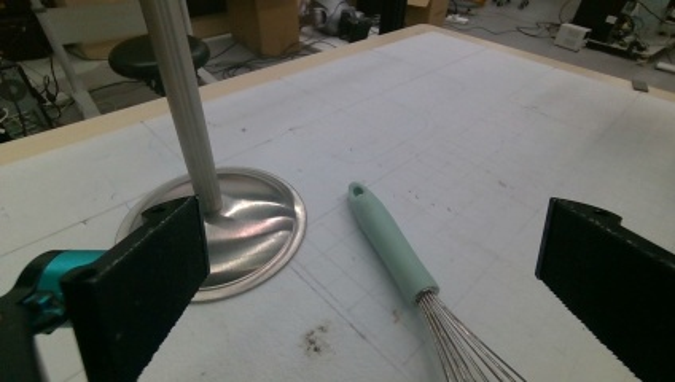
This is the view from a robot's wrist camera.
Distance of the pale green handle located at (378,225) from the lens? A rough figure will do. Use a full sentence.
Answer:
The pale green handle located at (378,225) has a depth from the camera of 10 inches.
